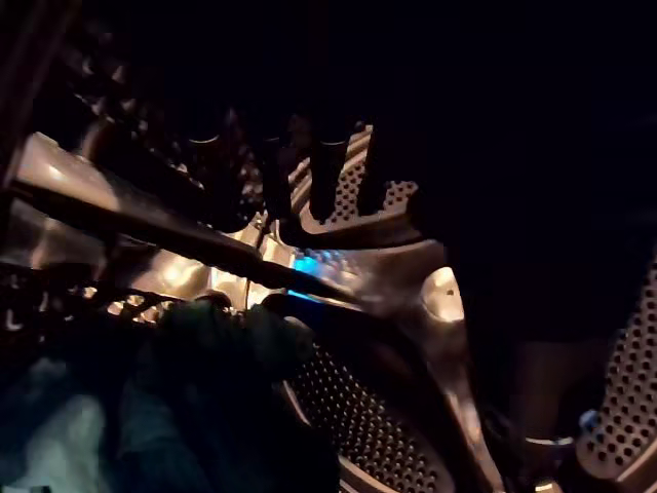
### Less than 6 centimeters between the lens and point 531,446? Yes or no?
No.

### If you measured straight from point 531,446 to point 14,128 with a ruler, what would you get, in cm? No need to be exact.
They're about 21 centimeters apart.

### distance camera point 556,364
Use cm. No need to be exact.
9 centimeters.

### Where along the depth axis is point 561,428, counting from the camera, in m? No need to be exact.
I'd estimate 0.13 meters.

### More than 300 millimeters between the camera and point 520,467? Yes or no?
No.

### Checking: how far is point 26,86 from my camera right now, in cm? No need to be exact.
I'd estimate 6 centimeters.

